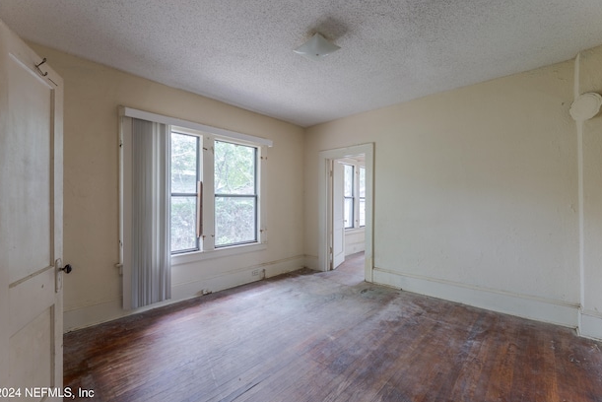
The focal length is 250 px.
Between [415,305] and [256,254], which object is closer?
[415,305]

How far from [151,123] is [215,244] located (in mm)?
1722

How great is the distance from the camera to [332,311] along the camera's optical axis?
115 inches

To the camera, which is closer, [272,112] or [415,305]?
[415,305]

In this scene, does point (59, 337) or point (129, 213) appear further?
point (129, 213)

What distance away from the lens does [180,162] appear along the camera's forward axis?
3.27 meters

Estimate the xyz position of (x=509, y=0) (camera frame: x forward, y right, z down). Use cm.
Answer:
(177, 145, -139)

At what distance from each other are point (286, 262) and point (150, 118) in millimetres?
3010

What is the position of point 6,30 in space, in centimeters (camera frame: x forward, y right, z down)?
(108, -125, -72)

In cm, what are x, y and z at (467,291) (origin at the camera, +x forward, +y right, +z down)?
(310, 203, 110)

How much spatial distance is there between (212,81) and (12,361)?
2846 millimetres

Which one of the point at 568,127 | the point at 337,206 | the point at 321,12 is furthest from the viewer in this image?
the point at 337,206

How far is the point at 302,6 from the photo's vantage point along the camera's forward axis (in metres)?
1.83

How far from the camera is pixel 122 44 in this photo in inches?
90.2

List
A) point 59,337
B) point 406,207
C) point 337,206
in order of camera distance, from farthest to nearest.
point 337,206, point 406,207, point 59,337

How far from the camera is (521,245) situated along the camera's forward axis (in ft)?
9.13

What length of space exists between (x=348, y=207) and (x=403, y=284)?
2.94m

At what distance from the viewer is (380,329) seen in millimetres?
2505

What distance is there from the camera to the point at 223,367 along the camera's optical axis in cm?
193

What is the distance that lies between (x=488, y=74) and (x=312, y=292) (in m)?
3.36

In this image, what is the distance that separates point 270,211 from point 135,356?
8.67 ft

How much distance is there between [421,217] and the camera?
3.49 m

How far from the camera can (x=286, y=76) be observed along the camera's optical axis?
113 inches
